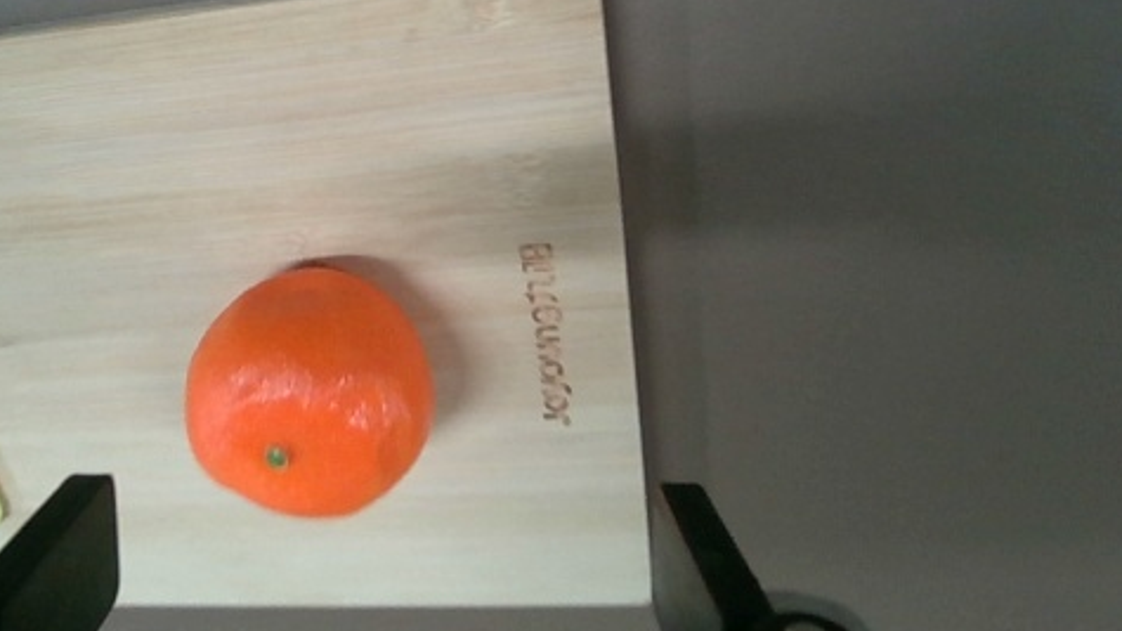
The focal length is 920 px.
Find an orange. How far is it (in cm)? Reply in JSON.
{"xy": [308, 384], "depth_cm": 25.6}
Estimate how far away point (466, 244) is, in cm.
29.1
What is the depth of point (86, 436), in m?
0.343
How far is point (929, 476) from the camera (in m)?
0.320
